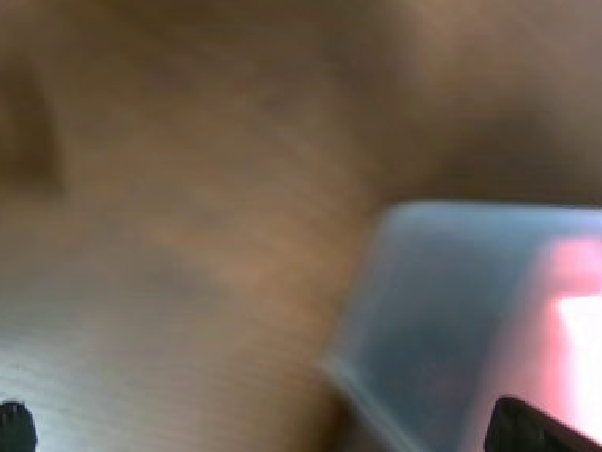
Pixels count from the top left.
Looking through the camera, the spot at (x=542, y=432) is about 8.0 cm away.
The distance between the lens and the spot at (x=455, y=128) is 20.9 cm.
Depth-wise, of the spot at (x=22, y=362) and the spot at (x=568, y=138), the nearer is the spot at (x=22, y=362).
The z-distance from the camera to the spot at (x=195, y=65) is 15.3 cm.
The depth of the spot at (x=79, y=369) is 15.0 cm.
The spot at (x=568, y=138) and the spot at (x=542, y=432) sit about 19.7 cm from each other.
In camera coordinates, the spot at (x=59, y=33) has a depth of 13.3 cm.
